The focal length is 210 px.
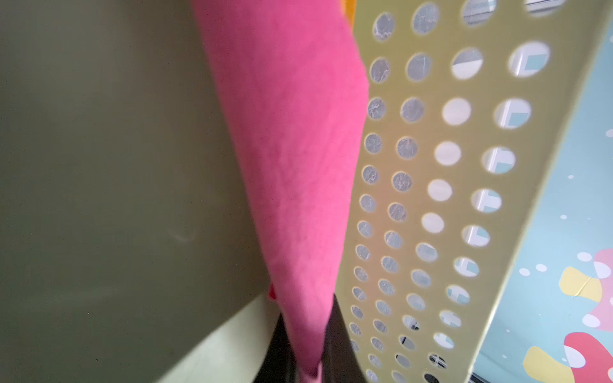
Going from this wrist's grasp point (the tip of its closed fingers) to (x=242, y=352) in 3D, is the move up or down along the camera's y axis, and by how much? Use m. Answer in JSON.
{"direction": "down", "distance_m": 0.019}

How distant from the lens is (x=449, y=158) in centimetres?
8.7

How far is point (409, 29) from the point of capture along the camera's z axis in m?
0.083

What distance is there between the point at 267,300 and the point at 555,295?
2.746ft

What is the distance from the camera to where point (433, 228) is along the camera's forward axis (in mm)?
98

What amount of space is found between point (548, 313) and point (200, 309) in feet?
2.936

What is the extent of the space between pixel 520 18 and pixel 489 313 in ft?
0.347

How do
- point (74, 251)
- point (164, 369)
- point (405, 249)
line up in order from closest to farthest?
point (74, 251) < point (164, 369) < point (405, 249)

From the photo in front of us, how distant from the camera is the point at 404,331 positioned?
0.124 metres

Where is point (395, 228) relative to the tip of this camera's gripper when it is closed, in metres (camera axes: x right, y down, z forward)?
(0.044, -0.030, 0.015)

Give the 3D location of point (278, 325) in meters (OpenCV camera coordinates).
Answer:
(-0.011, 0.045, 0.074)

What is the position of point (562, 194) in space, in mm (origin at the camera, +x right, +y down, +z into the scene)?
(606, 22, 515)

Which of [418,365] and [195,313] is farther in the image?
[418,365]

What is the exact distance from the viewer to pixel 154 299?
6.2 centimetres

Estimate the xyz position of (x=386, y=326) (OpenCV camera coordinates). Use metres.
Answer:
(0.046, 0.082, 0.132)

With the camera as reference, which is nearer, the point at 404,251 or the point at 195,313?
the point at 195,313

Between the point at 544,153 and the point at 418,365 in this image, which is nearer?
the point at 544,153

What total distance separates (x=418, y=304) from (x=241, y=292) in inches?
3.61

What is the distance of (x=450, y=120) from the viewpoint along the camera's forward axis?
0.273 feet

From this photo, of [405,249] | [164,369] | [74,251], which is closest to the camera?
[74,251]

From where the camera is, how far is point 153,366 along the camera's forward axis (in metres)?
0.067

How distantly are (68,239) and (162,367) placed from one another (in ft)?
0.163

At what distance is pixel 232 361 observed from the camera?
0.093 metres

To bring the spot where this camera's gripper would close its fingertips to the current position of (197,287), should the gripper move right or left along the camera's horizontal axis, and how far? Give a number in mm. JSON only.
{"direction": "left", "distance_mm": 37}

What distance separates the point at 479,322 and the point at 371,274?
0.169 ft

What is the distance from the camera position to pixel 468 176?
85 mm

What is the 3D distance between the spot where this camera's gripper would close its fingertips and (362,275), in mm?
49
